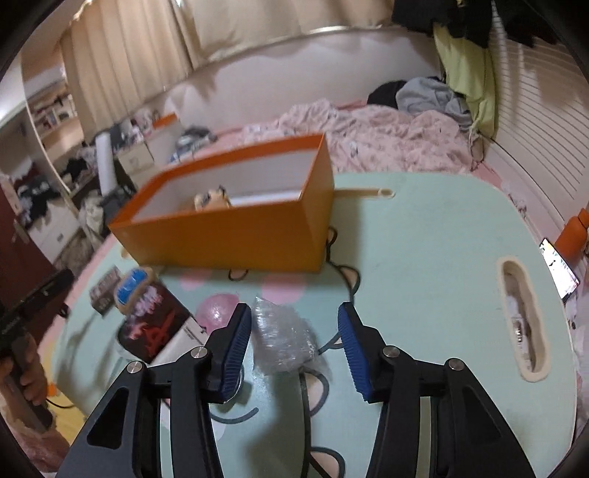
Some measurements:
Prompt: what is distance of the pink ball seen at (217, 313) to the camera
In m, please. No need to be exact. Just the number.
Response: 0.15

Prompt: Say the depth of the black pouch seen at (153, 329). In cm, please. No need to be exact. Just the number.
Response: 13

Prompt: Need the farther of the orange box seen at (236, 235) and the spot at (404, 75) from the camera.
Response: spot at (404, 75)

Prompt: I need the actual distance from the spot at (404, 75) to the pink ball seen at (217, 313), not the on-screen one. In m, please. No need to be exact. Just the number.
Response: 1.50

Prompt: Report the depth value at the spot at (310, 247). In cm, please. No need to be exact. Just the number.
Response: 15

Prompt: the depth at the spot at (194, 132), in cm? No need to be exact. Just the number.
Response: 140

